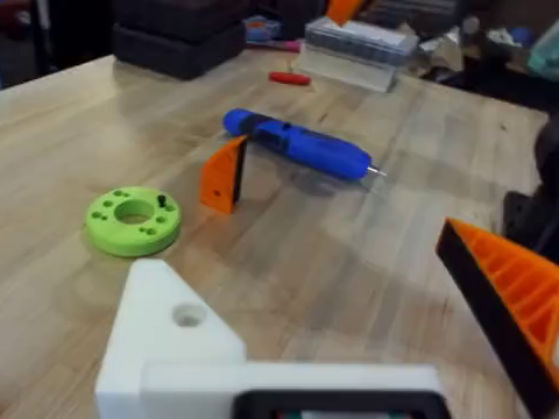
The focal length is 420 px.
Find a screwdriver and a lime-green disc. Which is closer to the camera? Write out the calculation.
Screwdriver: pixel (325, 153), depth: about 52.0 cm
Lime-green disc: pixel (134, 213), depth: about 43.3 cm
Compare the depths: 43.3 < 52.0
Closer to the camera: lime-green disc
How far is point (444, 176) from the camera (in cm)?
57.6
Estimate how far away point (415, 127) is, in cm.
69.6
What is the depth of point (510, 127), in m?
0.741
